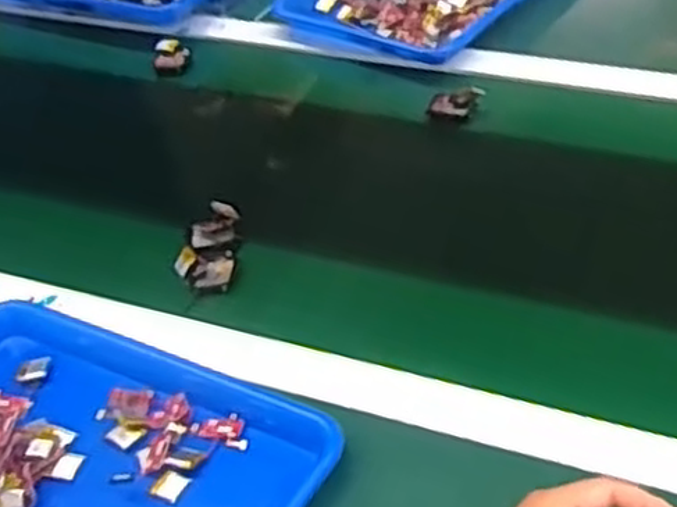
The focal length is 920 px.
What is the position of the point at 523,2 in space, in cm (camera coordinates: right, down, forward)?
(20.8, -27.7, 101.2)

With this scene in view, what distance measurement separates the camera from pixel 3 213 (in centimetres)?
155.5

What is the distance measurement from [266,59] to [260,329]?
2.023 ft

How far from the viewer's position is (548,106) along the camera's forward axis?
87.4cm

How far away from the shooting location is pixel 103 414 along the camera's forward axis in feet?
2.195

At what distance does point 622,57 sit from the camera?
970mm

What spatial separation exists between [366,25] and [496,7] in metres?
0.141

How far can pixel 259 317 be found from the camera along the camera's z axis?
0.747 m

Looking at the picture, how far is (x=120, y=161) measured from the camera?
1633 mm

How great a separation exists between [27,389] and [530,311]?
374mm

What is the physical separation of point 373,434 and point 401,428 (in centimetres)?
2.0

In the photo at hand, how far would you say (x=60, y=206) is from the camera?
161.3 cm

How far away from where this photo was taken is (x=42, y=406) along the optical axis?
67.9 centimetres

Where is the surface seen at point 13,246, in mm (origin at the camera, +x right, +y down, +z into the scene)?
(-508, -7, 1592)

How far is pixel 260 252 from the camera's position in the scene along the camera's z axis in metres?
0.770

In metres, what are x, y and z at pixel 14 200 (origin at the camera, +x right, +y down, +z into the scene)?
(-0.496, -0.079, 1.567)

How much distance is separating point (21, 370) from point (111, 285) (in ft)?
3.203
